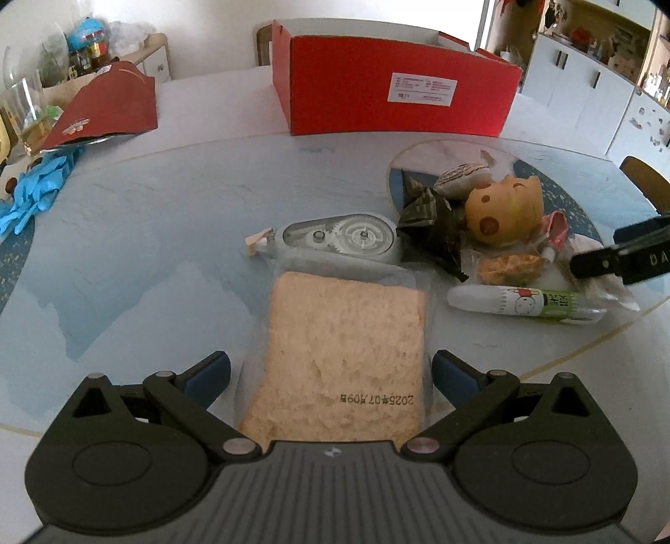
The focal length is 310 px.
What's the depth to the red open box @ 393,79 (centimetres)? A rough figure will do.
Approx. 27 centimetres.
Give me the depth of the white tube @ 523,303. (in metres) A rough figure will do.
Approx. 0.17 metres.
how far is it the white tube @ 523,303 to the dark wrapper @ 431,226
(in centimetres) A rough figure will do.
Approx. 8 centimetres.
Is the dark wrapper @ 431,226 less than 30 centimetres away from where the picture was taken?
Yes.
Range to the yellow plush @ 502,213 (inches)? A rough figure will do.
Approx. 7 inches.
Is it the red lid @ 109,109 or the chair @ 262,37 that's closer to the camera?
The red lid.
